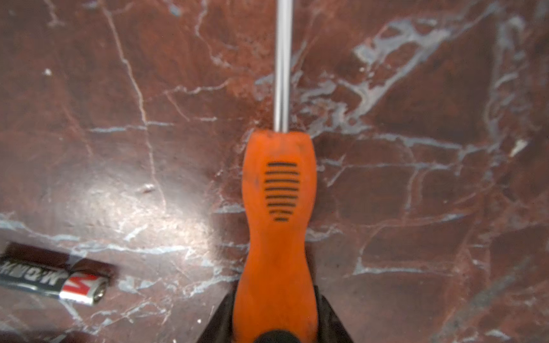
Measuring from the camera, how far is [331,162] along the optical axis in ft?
0.268

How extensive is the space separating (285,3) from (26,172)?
0.343 feet

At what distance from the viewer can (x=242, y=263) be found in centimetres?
9.3

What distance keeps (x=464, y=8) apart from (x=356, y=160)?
53mm

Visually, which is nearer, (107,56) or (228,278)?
(107,56)

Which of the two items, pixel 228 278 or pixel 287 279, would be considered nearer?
pixel 287 279

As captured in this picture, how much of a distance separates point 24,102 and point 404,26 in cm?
12.4

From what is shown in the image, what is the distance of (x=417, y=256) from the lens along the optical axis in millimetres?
96

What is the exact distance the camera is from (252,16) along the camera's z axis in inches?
2.65

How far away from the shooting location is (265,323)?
0.227 ft

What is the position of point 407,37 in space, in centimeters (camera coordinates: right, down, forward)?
(4.2, -4.0, 7.1)

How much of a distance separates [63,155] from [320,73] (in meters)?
0.093

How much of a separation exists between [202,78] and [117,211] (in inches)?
2.29

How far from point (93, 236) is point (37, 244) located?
0.023 metres

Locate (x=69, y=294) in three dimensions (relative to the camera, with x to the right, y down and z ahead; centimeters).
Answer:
(-8.1, 4.5, 8.2)

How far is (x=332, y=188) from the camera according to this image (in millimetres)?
85

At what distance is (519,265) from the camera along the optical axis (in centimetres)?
10.0

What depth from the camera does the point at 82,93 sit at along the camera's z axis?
0.071 m

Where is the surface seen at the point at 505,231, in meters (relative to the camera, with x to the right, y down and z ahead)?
(0.101, 0.025, 0.095)

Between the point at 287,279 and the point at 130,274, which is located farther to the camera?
the point at 130,274

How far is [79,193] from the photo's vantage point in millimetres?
80
